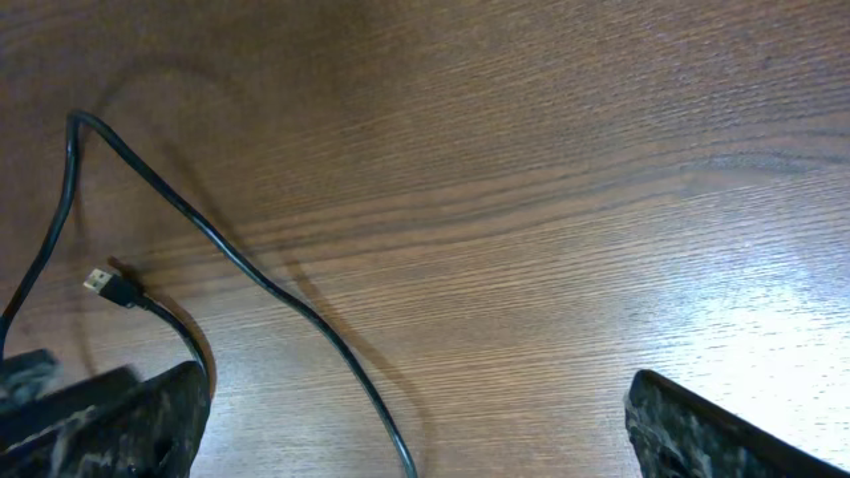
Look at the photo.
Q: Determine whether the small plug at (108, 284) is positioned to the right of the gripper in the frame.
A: no
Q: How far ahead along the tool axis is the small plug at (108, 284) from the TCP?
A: 16 cm more.
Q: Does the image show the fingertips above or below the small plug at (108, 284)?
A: The fingertips appear below the small plug at (108, 284) in the image.
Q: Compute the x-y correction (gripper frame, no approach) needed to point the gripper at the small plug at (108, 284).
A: Go 20 cm to the left and 7 cm down.
